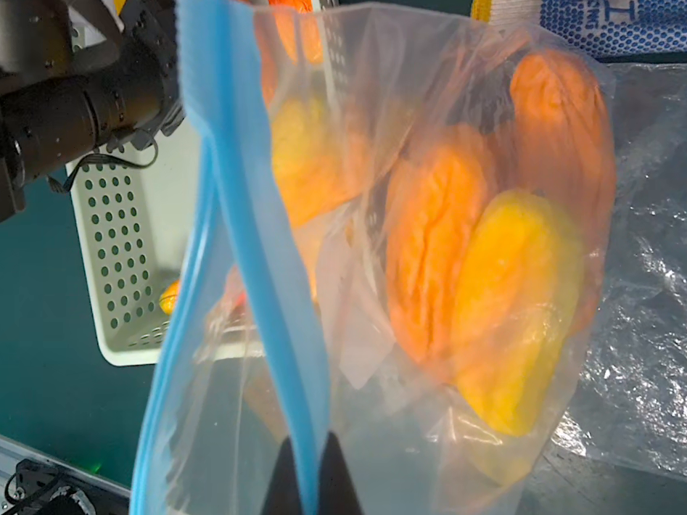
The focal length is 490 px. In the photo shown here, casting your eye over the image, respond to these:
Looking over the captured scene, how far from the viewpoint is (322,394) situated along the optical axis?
88 millimetres

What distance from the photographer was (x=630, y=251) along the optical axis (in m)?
0.355

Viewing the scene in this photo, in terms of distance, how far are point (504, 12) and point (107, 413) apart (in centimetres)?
53.9

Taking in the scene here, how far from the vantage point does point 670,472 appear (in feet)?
1.242

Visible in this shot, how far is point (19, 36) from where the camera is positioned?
201 mm

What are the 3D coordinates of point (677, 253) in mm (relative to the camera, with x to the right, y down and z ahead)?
(219, -5, 348)

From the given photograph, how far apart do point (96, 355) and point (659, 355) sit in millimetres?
521

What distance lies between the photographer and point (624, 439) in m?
0.383

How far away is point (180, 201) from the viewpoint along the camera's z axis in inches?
18.15

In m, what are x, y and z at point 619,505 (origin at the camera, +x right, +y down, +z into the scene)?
(0.194, 0.161, 0.395)

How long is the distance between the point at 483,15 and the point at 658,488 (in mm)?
332

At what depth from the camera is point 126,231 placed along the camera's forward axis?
1.494 feet

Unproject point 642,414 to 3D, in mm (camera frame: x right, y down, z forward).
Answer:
(204, 98, 376)

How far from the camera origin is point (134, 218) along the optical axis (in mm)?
461

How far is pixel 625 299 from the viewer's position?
36.4 cm

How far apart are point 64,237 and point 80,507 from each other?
0.276 meters

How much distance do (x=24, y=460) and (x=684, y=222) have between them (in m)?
0.700
